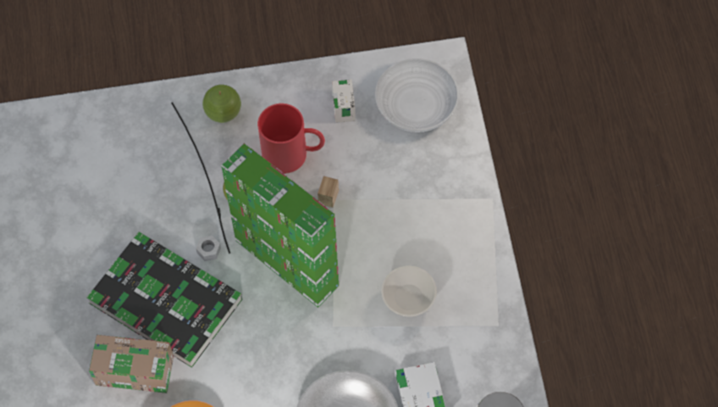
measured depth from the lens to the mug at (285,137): 2.97m
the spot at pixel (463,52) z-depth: 3.05m
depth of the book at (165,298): 2.79m
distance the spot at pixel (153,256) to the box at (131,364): 0.23m
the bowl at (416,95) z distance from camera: 3.01m
